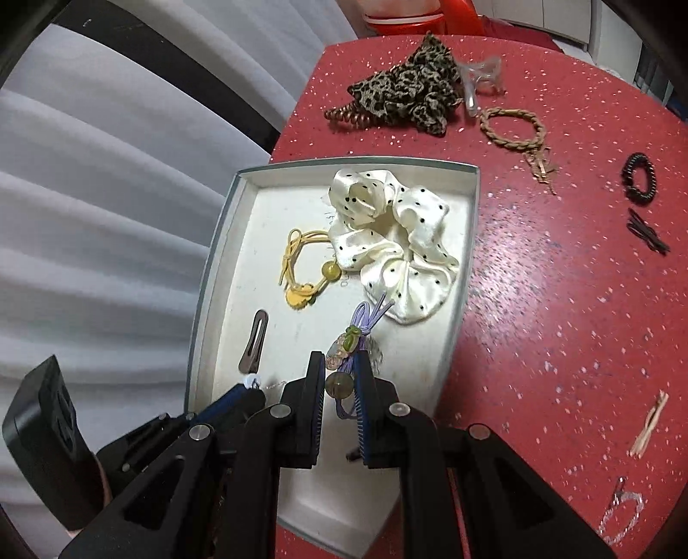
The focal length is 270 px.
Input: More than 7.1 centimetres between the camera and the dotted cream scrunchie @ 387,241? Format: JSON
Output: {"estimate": true}
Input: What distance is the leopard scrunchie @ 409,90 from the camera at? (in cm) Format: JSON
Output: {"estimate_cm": 15.6}
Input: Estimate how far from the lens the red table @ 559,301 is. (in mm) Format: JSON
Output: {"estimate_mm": 127}
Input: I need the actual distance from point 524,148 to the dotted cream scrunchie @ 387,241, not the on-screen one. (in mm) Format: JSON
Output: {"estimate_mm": 138}
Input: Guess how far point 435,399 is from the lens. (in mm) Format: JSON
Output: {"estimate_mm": 142}
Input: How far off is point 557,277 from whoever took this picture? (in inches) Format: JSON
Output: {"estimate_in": 5.1}
